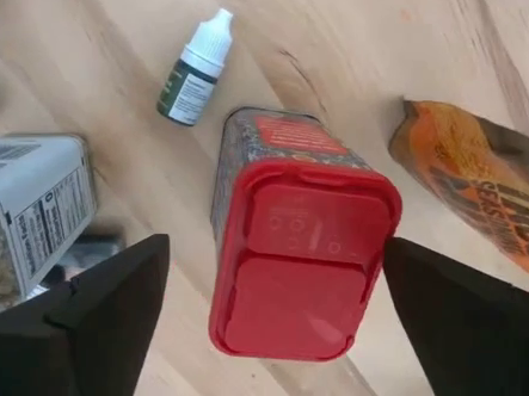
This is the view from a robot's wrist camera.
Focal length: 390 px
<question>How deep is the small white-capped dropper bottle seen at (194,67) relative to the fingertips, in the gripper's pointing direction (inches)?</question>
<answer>~2.6 inches</answer>
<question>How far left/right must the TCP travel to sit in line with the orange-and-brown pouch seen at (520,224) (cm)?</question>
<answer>right 6.5 centimeters</answer>
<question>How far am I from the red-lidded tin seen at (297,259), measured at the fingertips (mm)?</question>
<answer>~5 millimeters</answer>
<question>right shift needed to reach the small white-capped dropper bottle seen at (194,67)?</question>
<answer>no</answer>
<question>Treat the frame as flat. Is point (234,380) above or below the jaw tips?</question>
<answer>below</answer>
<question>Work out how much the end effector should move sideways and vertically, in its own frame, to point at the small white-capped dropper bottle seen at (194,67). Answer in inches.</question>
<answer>left 1.3 inches, then up 1.8 inches</answer>
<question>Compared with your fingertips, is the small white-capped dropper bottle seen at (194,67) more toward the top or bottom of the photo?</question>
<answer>top</answer>
